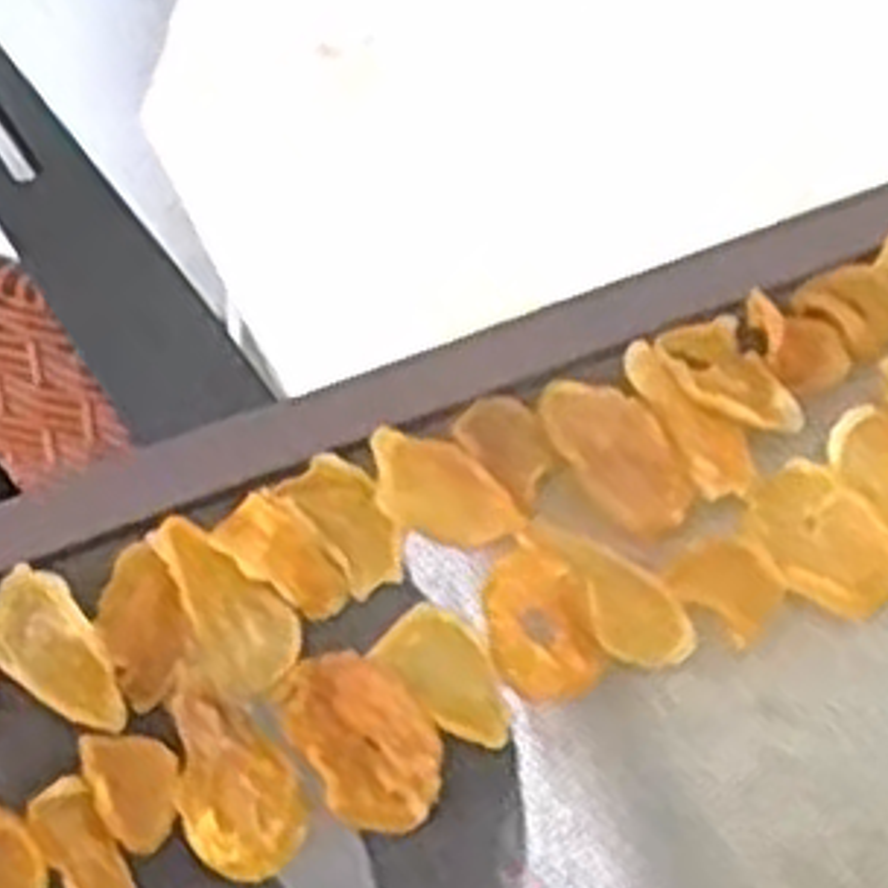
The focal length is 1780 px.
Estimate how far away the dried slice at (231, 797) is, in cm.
34.5
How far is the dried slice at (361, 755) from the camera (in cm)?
34.8
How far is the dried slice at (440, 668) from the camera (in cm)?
35.5
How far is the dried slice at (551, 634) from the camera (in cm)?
35.5
